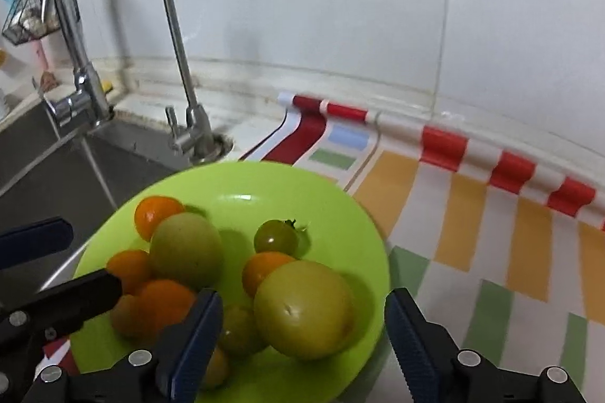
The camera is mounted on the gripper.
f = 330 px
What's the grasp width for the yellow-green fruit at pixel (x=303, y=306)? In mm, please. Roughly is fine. around 47 mm
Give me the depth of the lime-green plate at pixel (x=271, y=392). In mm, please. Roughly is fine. around 144 mm
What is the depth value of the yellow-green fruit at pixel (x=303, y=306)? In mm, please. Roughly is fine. around 140 mm
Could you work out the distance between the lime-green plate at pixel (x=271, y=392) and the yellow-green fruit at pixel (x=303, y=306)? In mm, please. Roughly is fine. around 52 mm
